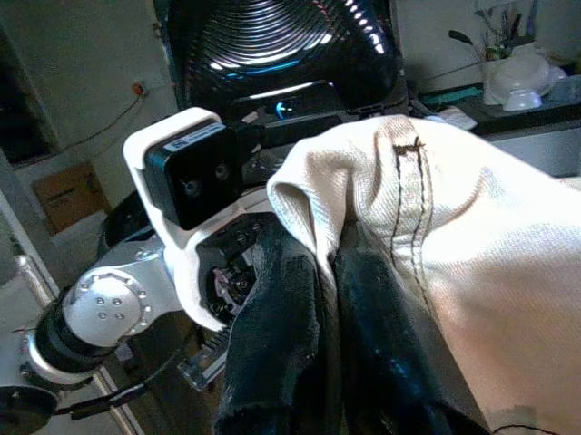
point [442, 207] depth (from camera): 0.091 m
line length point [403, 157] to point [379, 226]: 0.018 m
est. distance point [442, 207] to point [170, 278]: 0.178 m
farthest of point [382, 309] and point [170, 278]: point [170, 278]
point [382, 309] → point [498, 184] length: 0.050 m
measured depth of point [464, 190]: 0.091 m
